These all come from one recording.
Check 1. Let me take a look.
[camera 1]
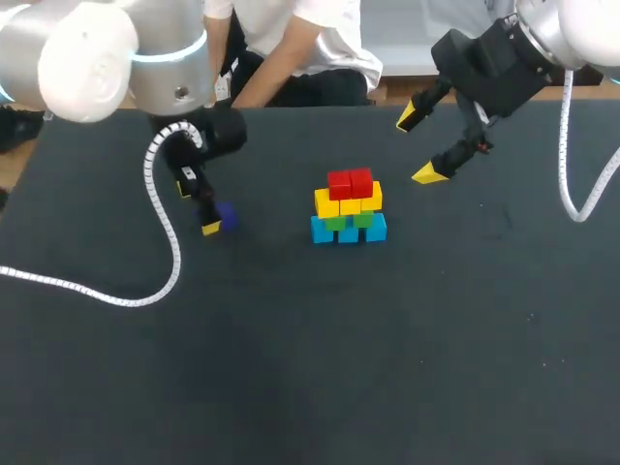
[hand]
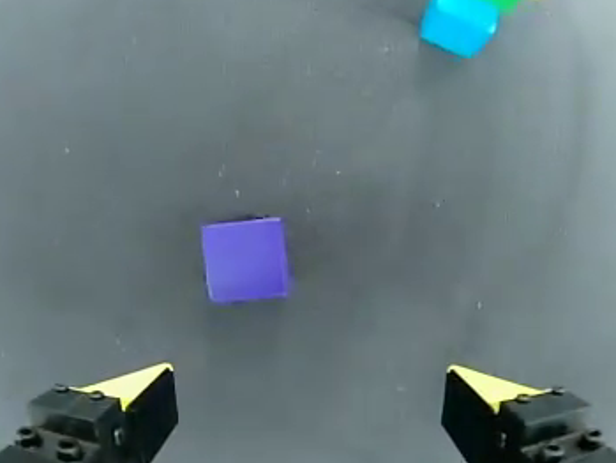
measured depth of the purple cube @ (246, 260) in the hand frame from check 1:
0.140 m.
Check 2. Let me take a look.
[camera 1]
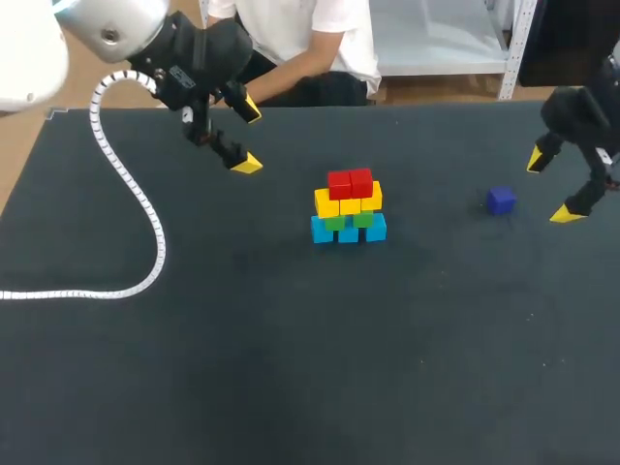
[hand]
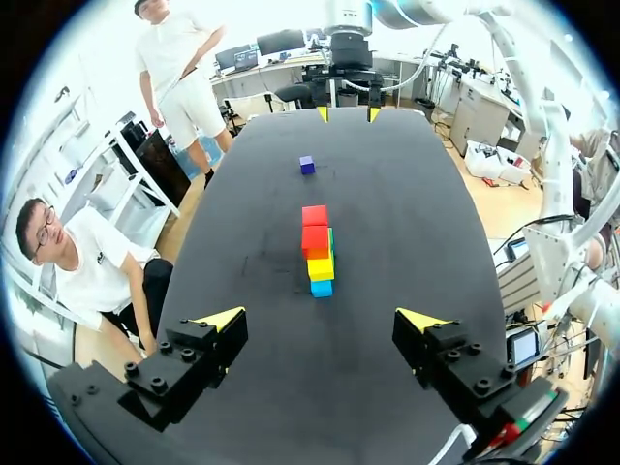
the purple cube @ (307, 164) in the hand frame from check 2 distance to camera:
0.449 m.
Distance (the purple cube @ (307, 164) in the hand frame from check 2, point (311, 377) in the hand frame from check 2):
0.423 m.
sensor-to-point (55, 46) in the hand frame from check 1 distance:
0.165 m.
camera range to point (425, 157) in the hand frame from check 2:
0.473 m.
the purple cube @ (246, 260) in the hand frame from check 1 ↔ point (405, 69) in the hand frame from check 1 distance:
0.121 m.
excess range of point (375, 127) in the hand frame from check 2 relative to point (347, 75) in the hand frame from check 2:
0.280 m.
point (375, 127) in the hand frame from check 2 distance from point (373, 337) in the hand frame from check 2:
0.588 m.
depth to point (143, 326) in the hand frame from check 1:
0.167 m.
